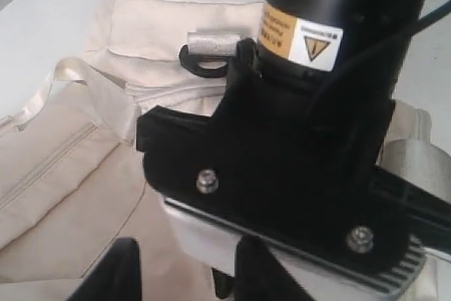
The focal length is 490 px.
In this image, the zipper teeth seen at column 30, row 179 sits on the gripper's left.
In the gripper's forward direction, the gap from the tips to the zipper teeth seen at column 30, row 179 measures 0.336 m.
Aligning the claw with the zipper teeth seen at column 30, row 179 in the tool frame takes 0.145 m to the left and 0.130 m down.
